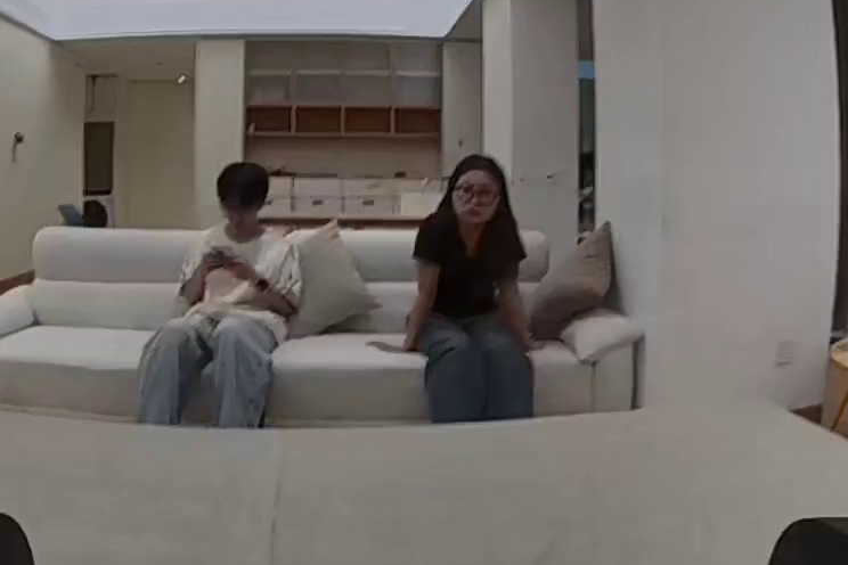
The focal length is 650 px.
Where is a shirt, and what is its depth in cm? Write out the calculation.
Position in the image: (473, 280)
Edge pixels: (416, 260), (505, 281)
Size in pixels = sqrt((505 - 416)^2 + (281 - 260)^2) = 91 px
True size: about 32.4 cm
Distance from the camera = focal length * true size / size in pixels = 650 * 32.4 / 91 = 231.4 cm
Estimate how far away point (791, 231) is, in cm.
210.5
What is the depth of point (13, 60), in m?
4.979
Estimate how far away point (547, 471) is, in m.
1.040
